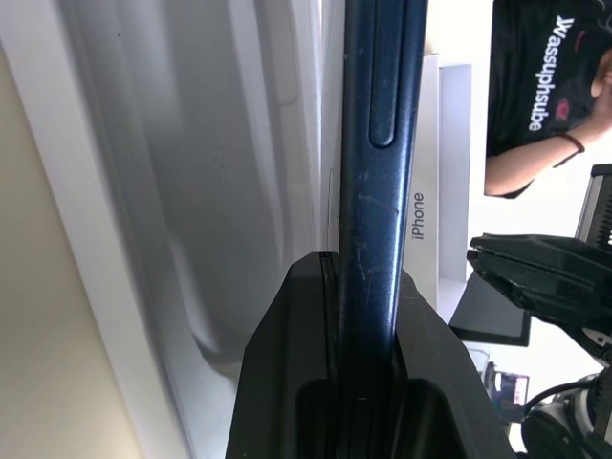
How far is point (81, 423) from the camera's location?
3.41 inches

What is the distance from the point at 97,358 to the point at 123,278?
23 mm

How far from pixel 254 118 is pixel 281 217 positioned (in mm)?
34

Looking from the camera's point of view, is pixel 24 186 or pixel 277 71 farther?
pixel 277 71

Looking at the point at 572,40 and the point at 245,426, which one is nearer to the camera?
the point at 245,426

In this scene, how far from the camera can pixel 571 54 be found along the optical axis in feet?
2.77

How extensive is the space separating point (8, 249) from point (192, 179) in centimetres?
4.5

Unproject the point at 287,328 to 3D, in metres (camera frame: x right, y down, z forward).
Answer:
(-0.003, 0.017, 0.068)

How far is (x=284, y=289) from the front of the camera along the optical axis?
7.8 cm

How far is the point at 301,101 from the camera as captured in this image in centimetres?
13.1

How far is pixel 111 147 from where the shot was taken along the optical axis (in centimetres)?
7.5

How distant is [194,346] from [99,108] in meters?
0.06

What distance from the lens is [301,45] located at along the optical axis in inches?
4.90

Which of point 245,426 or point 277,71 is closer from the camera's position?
point 245,426

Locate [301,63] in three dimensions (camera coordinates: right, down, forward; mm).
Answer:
(-2, -57, 127)

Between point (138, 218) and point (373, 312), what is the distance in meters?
0.05

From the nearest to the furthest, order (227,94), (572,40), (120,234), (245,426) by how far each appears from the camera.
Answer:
(245,426) → (120,234) → (227,94) → (572,40)

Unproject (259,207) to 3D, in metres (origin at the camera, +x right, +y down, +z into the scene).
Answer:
(-0.016, -0.008, 0.125)

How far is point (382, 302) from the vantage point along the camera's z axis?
0.197 feet

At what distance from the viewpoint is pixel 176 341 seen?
9.1 centimetres

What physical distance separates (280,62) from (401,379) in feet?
0.34

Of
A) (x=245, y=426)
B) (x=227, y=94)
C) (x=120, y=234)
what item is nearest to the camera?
(x=245, y=426)

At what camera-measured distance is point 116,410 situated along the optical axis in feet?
0.30
